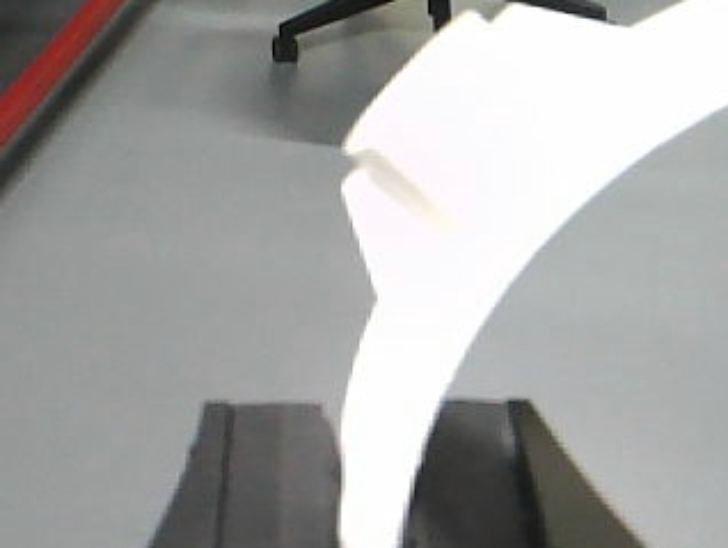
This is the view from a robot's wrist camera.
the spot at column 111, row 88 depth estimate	218.7 centimeters
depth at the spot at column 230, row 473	9.9 centimeters
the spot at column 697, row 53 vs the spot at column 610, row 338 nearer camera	The spot at column 697, row 53
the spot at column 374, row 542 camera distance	9.2 centimeters
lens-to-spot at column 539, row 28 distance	10.8 centimeters
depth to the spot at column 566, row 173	9.2 centimeters
